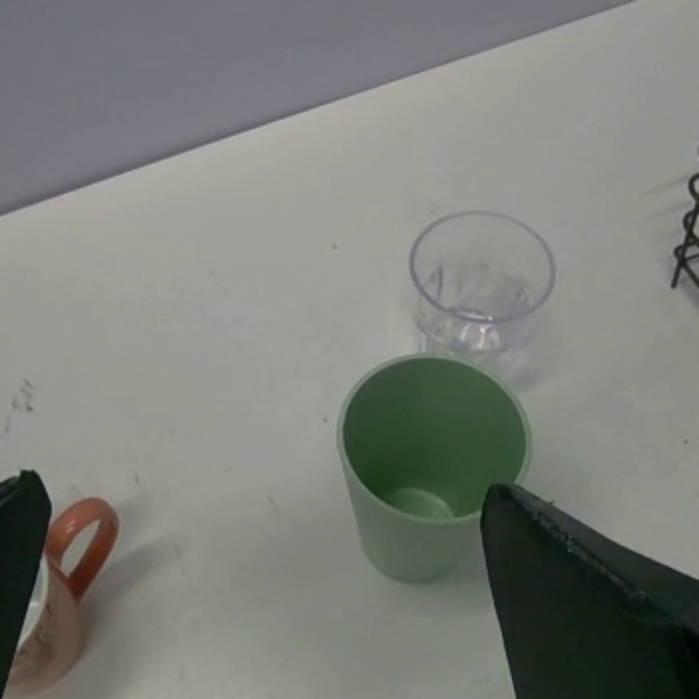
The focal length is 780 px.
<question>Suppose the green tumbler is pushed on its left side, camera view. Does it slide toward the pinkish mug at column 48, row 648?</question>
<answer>no</answer>
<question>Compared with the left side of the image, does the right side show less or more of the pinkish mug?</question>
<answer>less</answer>
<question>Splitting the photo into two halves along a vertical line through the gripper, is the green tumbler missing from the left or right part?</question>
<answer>left</answer>
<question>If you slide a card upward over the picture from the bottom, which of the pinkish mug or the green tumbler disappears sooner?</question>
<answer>the pinkish mug</answer>
